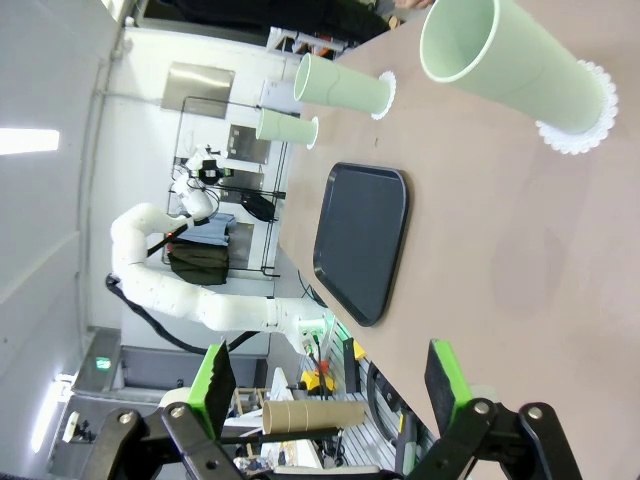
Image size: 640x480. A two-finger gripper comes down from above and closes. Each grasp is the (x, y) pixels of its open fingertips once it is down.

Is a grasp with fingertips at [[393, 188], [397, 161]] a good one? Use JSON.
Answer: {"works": true}

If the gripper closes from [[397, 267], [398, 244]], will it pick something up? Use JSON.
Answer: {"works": false, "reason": "too_narrow"}

